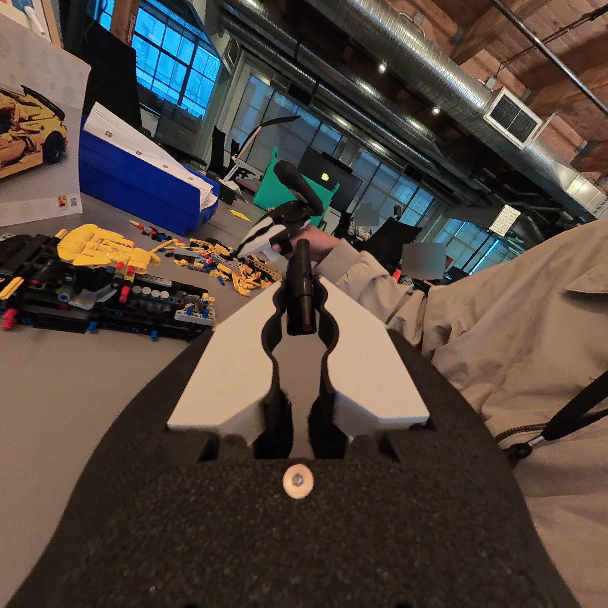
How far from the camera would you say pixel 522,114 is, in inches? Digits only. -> 118.5
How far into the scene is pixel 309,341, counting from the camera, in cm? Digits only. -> 40.7
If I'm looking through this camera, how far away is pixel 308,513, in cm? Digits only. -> 4.5
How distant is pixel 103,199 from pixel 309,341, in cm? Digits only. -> 45.7
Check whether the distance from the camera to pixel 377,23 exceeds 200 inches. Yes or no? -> No
